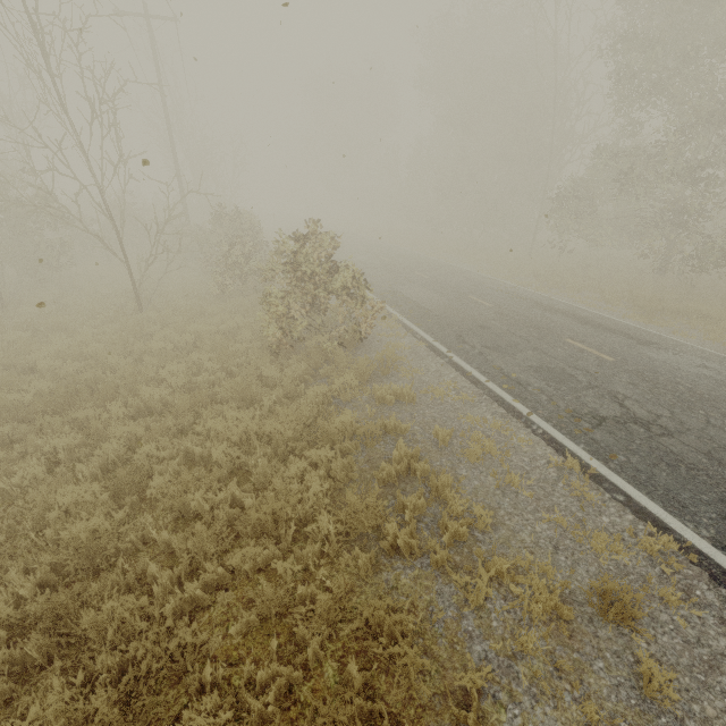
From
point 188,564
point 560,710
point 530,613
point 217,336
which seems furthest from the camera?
point 217,336

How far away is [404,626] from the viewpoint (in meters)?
3.72

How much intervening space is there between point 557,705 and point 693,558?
2.63 meters

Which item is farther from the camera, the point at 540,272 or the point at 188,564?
the point at 540,272

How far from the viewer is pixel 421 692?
3.35 m

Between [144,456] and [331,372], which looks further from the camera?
[331,372]

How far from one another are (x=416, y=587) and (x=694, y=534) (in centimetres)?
366

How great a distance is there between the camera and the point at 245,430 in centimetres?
618

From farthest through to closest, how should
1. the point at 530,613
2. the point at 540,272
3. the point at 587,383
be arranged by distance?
the point at 540,272
the point at 587,383
the point at 530,613

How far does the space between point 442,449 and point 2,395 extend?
885cm

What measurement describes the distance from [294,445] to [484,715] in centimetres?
407

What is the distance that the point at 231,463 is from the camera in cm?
595

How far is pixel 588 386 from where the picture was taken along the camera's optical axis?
798cm

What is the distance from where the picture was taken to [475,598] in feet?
12.5

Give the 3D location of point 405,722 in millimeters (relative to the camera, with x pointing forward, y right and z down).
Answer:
(3016, 353, 2983)

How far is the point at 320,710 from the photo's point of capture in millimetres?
2936

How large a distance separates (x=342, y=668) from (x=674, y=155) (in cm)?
1939

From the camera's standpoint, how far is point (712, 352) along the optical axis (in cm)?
1012

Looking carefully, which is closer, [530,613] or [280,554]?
[530,613]

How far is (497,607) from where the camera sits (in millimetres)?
3939
